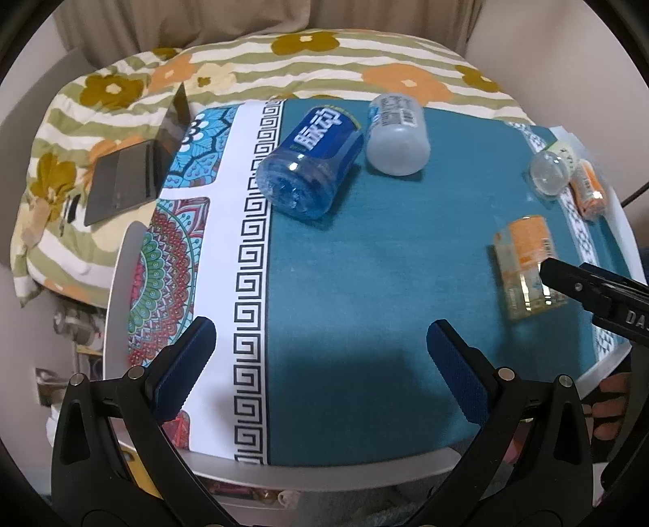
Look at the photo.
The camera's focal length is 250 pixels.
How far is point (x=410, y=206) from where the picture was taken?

22.3cm

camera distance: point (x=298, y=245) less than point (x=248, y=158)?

yes

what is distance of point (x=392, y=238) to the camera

21.0cm

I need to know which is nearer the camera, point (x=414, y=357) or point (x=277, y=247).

point (x=414, y=357)

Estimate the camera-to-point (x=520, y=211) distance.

22.5cm

